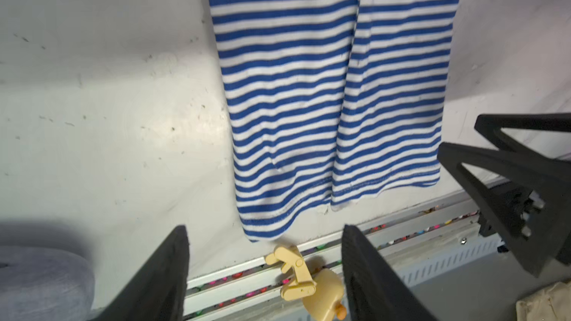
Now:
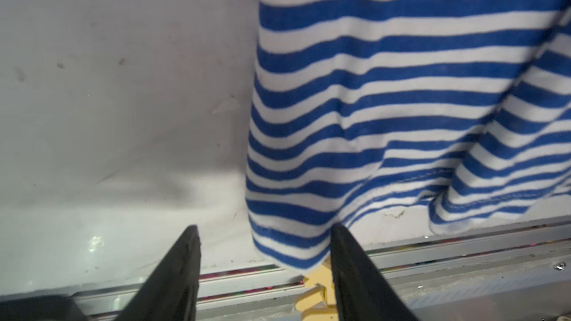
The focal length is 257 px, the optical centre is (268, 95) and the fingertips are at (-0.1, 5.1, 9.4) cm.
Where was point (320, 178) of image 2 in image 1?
[268, 189]
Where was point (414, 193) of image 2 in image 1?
[321, 192]
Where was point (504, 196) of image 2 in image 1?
[360, 184]
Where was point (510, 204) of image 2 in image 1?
[366, 189]
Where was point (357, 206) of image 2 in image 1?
[293, 204]
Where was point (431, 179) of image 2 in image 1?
[326, 183]
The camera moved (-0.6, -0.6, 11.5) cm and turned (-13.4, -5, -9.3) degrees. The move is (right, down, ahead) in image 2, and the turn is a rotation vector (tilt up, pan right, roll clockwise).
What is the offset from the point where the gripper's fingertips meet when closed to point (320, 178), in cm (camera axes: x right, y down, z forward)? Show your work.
Same point in image 1: (268, 189)
Lens distortion: small, but non-square pixels can throw off triangulation
Depth ≈ 8.6 cm
Right of the camera ≈ 1.7 cm
Down from the camera ≈ 2.6 cm
From the fingertips = (right, down, depth) - fingertips = (1.7, 2.6, 8.6) - (-0.1, 5.1, 9.4) = (1.8, -2.5, -0.8) cm
Between the fingers? no
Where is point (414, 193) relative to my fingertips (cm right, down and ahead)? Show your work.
Same point in image 1: (321, 192)
Lens distortion: small
Without the rotation = (321, 192) rotated by (13.4, 5, 9.3) degrees = (330, 138)
Shift in x = 330 - 414 = -84 px
Pixels from centre = 330 - 268 = 62 px
Depth = (focal length · move right - pixels from centre · move ahead) / shift = (257 · (-0.6) - 62 · 11.5) / (-84) = (-154.2 - 713) / (-84) = -867.2 / (-84) = 10.3 cm
Right of the camera ≈ 5.9 cm
Down from the camera ≈ 3.7 cm
From the fingertips = (right, down, depth) - fingertips = (5.9, 3.7, 10.3) - (-0.1, 5.1, 9.4) = (6.0, -1.4, 0.9) cm
Between the fingers? no
